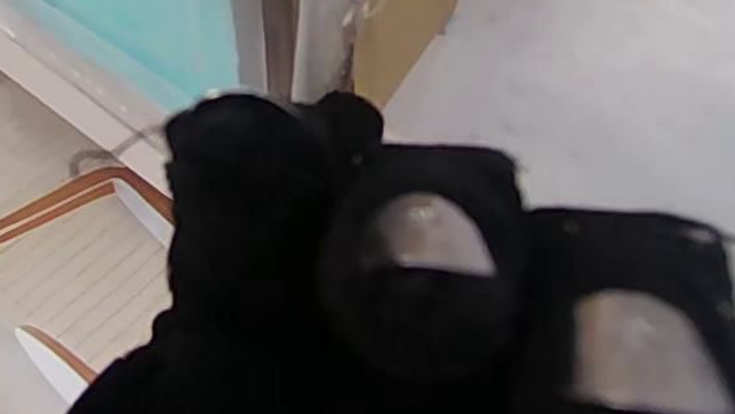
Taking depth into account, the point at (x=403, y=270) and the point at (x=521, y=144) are 6.4 inches apart.
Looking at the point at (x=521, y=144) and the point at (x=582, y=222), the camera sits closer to the point at (x=582, y=222).
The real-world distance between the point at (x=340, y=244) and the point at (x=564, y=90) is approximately 5.7 inches.
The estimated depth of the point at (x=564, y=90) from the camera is 7.9 inches.
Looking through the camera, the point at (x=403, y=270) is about 2.7 inches away.
